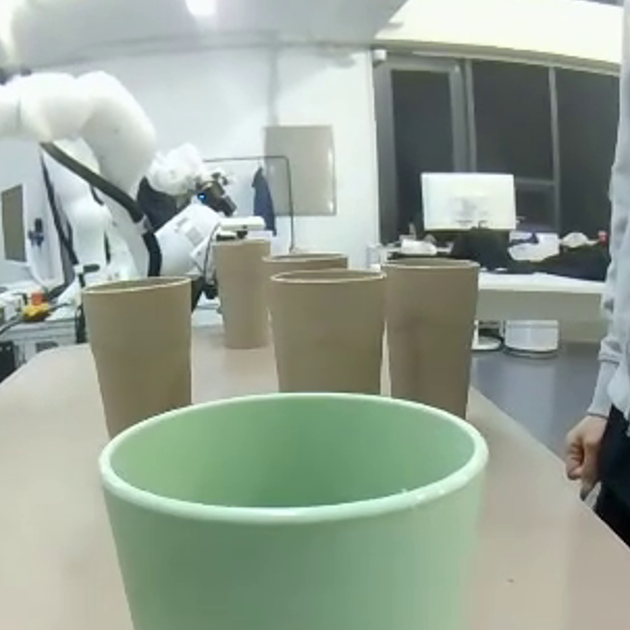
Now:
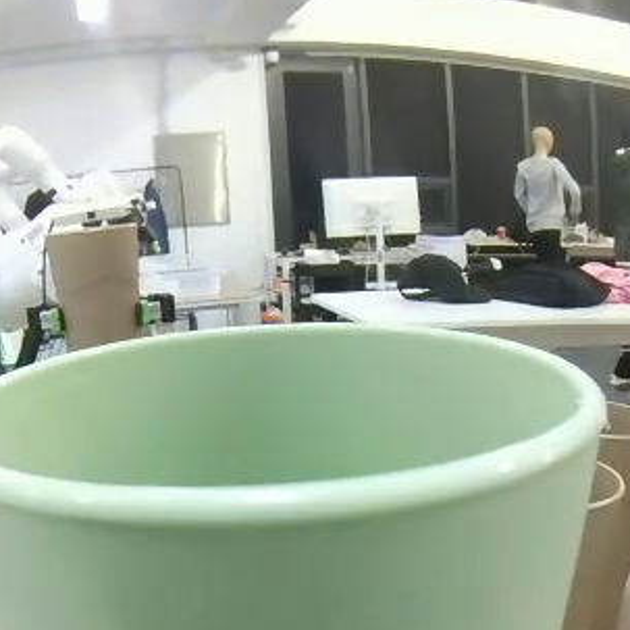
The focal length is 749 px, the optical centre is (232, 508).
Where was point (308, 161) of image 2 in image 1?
[413, 156]
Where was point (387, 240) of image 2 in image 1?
[482, 234]
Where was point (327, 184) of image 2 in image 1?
[426, 177]
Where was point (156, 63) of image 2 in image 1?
[267, 57]
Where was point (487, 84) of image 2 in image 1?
[591, 88]
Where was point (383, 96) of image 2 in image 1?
[488, 97]
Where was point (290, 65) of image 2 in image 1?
[397, 63]
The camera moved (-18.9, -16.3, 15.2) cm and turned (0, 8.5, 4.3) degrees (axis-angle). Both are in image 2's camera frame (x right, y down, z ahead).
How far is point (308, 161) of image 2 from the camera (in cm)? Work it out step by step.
In image 1: (413, 156)
Lens distortion: too large to triangulate
Depth ≈ 534.0 cm
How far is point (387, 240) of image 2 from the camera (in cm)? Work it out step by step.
In image 1: (482, 234)
Lens distortion: too large to triangulate
Depth ≈ 500.7 cm
